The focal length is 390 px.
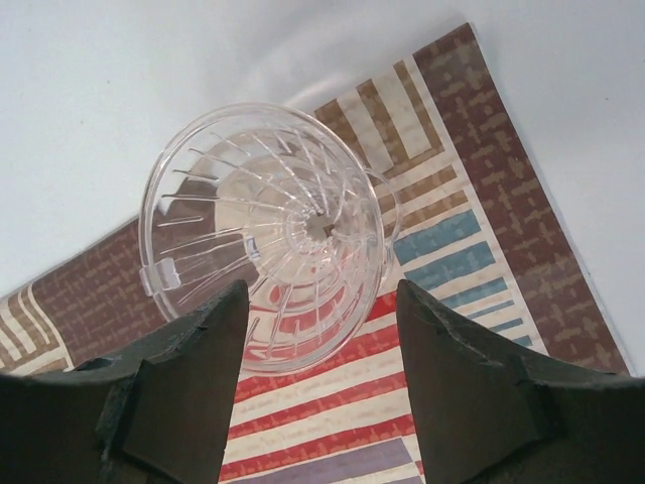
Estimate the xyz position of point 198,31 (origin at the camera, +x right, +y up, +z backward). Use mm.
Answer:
(-78, 129, -239)

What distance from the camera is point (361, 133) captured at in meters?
0.211

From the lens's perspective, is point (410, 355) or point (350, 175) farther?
point (350, 175)

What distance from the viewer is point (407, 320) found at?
0.128m

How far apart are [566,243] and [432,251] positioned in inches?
2.48

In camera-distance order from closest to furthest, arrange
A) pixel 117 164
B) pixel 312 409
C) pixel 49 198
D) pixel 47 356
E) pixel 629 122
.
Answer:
pixel 629 122 → pixel 312 409 → pixel 117 164 → pixel 49 198 → pixel 47 356

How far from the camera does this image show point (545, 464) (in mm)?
56

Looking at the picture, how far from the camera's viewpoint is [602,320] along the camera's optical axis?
0.187 meters

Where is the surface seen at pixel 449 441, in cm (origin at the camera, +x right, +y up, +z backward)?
(2.8, -4.4, -8.7)

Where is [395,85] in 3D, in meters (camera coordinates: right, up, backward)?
(0.036, 0.081, -0.202)

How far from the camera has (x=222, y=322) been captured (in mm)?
107

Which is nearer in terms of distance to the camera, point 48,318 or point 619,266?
point 619,266

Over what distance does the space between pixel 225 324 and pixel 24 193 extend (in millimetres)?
291

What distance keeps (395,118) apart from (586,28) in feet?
0.301

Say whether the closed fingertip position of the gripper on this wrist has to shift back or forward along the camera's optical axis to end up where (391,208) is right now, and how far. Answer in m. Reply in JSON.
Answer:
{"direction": "forward", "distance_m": 0.064}

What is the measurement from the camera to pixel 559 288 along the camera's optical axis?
0.191 metres

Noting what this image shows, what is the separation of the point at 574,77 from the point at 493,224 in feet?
0.248

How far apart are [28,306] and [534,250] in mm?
367

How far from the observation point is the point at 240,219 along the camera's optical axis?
23.0 cm

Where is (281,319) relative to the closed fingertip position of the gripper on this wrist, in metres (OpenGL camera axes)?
(-0.024, -0.029, -0.082)

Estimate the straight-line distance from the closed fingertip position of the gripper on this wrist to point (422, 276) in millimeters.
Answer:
83

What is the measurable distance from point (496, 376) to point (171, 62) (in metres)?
0.261

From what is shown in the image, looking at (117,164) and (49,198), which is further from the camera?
(49,198)

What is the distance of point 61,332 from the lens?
31.1 cm

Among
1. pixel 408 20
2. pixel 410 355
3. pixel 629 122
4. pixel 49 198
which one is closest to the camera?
pixel 410 355

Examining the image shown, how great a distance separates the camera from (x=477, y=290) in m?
0.203

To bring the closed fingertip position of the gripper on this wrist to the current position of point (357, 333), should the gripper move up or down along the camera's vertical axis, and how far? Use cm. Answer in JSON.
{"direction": "down", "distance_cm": 3.6}
